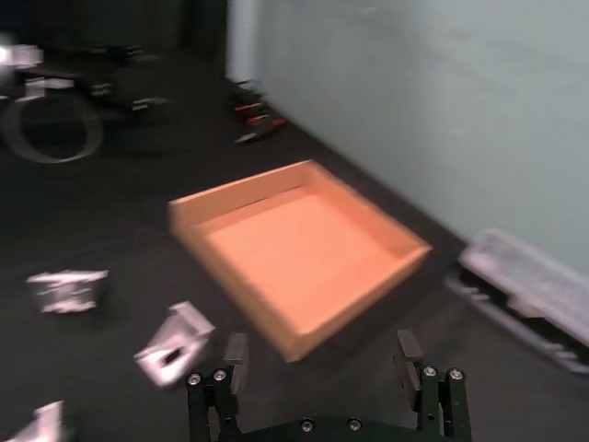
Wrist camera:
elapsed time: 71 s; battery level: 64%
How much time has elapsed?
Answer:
71 seconds
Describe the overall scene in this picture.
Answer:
An open, empty orange-brown box sits on a dark surface, with several shiny silver pieces lying to its left. A pale blue-grey wall or panel runs along the right side, and a clear case-like object sits near it. Two black gripper fingers reach in from the bottom edge, and the background is dim and blurry.
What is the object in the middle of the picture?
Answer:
It is an open, shallow orange-brown box.
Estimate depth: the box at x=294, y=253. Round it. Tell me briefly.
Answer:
I'd estimate 41 centimetres.
